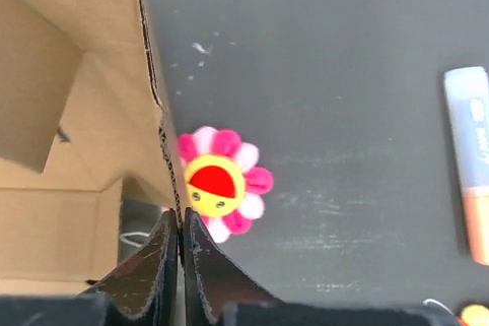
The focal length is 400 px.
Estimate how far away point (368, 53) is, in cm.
25.6
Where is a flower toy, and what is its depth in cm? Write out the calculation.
Pixel: (225, 181)
Opposite edges: (205, 125), (248, 231)
Size in pixels = √((248 − 205)² + (231 − 125)²) = 114 px
Actual size ≈ 7.1 cm
Depth = focal length × actual size ÷ size in pixels = 400 × 7.1 ÷ 114 = 24.9 cm
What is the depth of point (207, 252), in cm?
10.1
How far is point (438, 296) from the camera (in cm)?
24.2
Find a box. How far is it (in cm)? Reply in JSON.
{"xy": [17, 105], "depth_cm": 14.0}
